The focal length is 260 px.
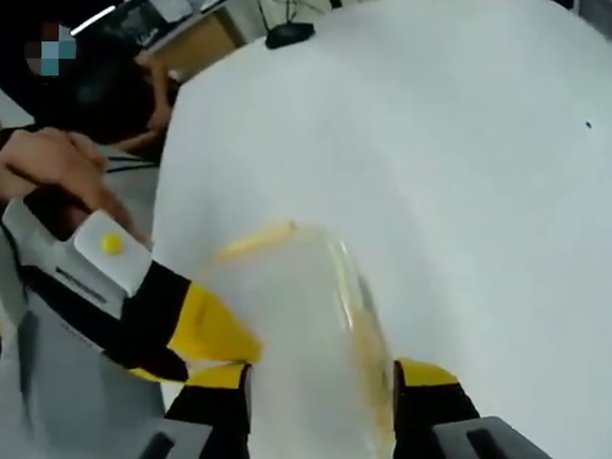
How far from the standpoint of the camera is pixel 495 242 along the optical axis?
163 millimetres

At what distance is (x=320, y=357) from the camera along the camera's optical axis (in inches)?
7.09

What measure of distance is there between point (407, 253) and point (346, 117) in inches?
6.46

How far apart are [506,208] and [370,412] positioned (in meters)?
0.20

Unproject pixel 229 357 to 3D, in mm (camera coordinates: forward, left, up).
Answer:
(94, 32, -52)

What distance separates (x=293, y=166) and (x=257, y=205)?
55mm

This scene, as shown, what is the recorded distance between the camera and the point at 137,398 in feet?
0.69

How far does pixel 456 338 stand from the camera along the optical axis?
5.88 inches

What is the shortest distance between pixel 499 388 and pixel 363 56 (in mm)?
413

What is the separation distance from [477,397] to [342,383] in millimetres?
104

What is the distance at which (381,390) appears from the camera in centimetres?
15.4

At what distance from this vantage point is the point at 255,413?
0.583ft

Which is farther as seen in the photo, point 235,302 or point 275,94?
point 275,94

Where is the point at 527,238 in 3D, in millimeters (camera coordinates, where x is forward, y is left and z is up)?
(152, -177, -5)

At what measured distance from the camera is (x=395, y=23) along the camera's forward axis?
32.6 cm

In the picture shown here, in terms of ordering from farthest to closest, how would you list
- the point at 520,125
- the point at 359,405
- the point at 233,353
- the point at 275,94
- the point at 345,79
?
1. the point at 275,94
2. the point at 345,79
3. the point at 520,125
4. the point at 359,405
5. the point at 233,353

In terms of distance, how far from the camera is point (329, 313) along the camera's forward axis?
0.19 metres

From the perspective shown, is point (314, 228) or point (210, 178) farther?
point (210, 178)

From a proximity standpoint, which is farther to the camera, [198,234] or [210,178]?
[210,178]

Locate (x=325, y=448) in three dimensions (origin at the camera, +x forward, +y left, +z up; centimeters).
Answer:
(14.7, -1.2, -17.0)

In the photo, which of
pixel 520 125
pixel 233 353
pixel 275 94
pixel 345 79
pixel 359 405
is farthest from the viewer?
pixel 275 94

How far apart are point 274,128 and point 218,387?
0.28 m

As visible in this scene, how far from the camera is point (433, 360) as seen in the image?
5.91 inches
